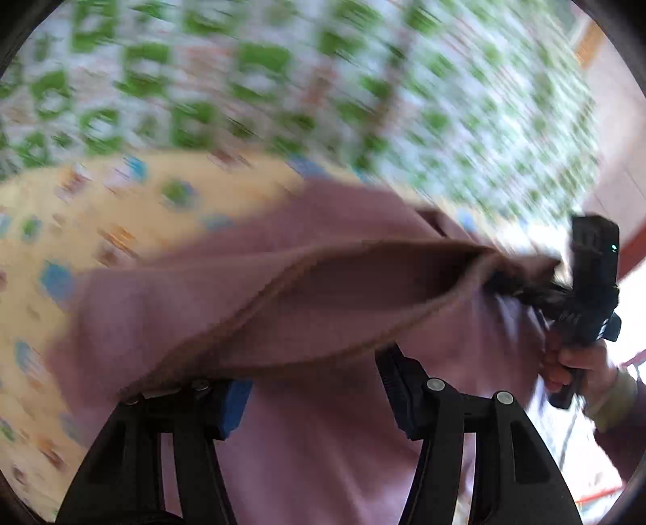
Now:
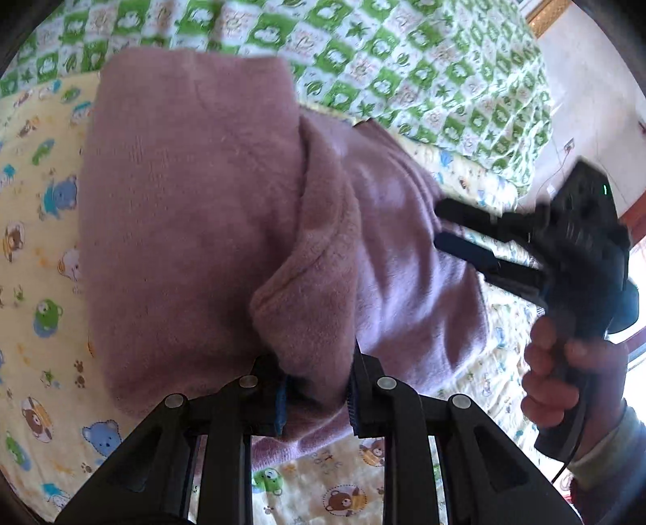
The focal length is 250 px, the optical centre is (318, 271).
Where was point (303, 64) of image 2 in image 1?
[445, 161]
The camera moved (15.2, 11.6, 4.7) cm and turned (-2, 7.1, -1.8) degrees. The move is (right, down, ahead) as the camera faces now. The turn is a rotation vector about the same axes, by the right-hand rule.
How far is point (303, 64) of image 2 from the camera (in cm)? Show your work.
Match in image 1: (445, 161)
Lens distortion: too large to triangulate
Depth ≈ 23.4 cm
